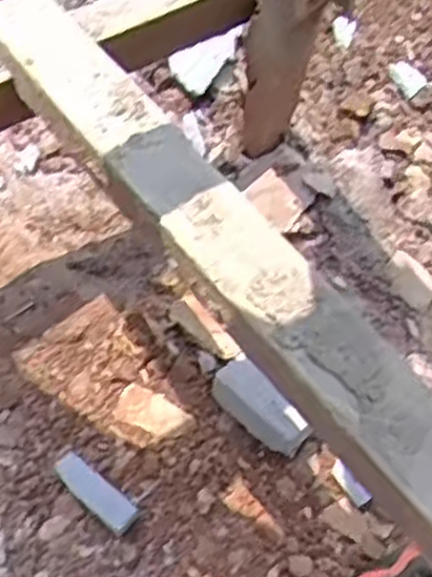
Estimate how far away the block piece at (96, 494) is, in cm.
76.0
